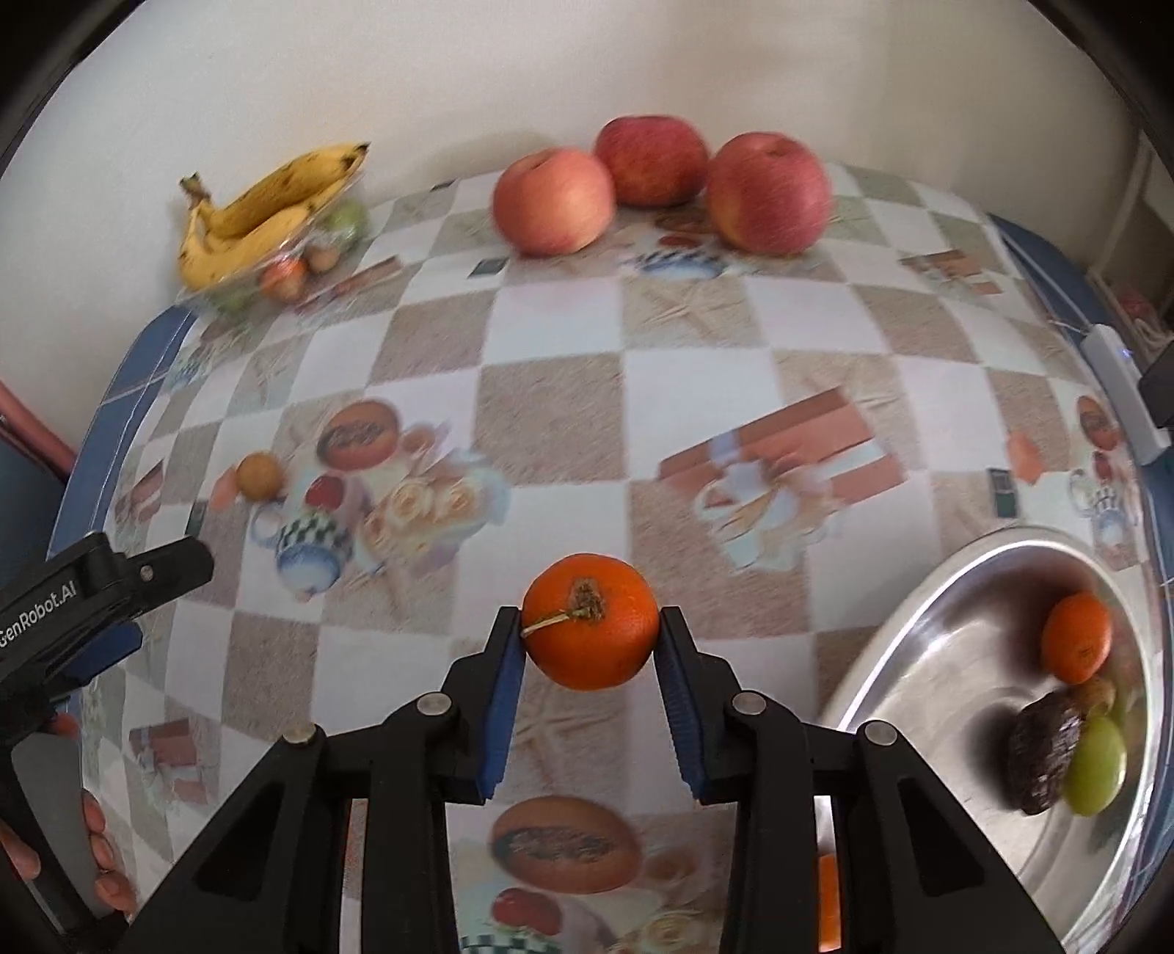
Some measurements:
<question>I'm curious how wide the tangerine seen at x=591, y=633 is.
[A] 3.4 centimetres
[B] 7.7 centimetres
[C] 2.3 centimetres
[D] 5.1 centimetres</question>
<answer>[A] 3.4 centimetres</answer>
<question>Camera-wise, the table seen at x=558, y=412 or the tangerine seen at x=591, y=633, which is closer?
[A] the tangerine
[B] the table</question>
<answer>[A] the tangerine</answer>
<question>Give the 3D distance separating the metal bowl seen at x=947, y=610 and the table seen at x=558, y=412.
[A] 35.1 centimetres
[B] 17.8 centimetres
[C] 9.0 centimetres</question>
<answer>[B] 17.8 centimetres</answer>
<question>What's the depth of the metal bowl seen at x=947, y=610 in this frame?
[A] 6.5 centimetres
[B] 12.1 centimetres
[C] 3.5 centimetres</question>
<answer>[B] 12.1 centimetres</answer>
